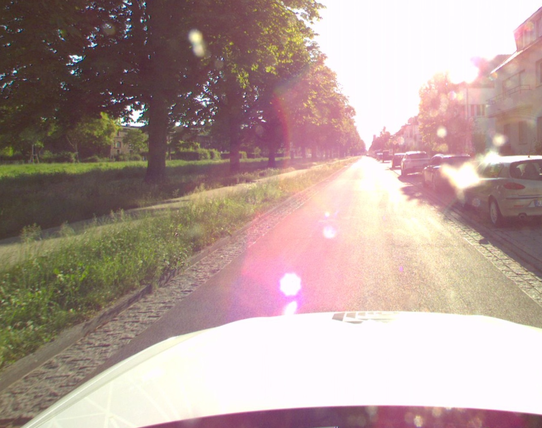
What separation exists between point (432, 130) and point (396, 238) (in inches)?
1323

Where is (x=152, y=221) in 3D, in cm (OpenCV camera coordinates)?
(-186, 8, 766)

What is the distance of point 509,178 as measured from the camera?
7.29 metres

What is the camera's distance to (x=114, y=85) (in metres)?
12.6

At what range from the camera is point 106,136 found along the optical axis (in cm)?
7567

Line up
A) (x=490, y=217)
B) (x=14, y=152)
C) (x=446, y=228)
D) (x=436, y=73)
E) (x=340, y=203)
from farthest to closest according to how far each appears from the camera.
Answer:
(x=14, y=152), (x=436, y=73), (x=340, y=203), (x=490, y=217), (x=446, y=228)

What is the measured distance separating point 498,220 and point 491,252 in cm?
207

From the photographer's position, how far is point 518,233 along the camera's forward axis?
686cm

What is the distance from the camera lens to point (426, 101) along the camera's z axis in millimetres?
35773

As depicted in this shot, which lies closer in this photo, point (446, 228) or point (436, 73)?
point (446, 228)

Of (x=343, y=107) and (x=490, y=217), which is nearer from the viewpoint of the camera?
(x=490, y=217)

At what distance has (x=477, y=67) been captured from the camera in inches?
1492

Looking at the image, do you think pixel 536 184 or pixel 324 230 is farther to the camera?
pixel 324 230

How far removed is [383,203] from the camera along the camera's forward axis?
11.8 meters

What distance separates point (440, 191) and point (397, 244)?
364 inches

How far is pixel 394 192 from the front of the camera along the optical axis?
48.6 ft

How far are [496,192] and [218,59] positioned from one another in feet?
31.4

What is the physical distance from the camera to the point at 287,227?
349 inches

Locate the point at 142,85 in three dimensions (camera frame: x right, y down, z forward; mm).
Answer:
(-4162, -4326, 14873)

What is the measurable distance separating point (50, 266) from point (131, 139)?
248ft

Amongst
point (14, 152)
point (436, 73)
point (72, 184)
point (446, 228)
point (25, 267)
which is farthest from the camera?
point (14, 152)

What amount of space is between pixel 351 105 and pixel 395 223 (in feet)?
182

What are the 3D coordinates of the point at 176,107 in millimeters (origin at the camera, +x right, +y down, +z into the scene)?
(-4349, -5153, 21164)
